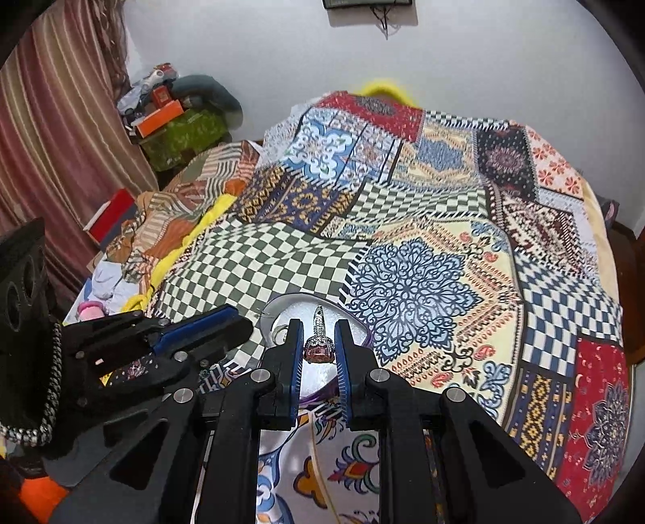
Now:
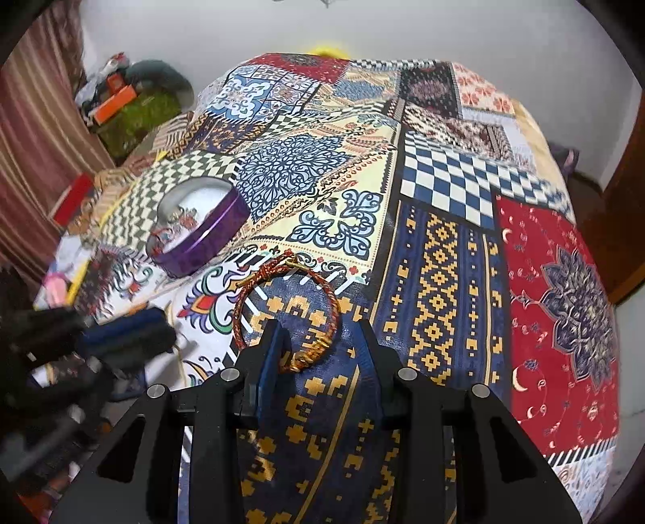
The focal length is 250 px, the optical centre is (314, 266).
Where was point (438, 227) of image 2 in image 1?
[539, 386]
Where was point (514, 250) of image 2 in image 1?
[580, 394]
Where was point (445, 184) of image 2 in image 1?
[551, 340]
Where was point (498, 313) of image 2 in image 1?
[559, 450]
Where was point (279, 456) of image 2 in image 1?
out of view
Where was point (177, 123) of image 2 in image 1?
[229, 151]
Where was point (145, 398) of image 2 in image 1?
on the gripper
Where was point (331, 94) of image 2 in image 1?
[414, 158]
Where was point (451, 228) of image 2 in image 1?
[547, 384]
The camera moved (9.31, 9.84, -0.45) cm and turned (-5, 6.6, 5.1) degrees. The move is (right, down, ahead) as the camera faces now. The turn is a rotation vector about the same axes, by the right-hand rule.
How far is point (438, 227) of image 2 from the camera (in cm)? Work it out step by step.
Same point in image 1: (539, 386)
Lens distortion: too large to triangulate
Depth: about 15.6 cm
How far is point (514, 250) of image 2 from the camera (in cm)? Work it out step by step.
Same point in image 1: (580, 394)
Lens distortion: too large to triangulate
Depth: about 14.2 cm
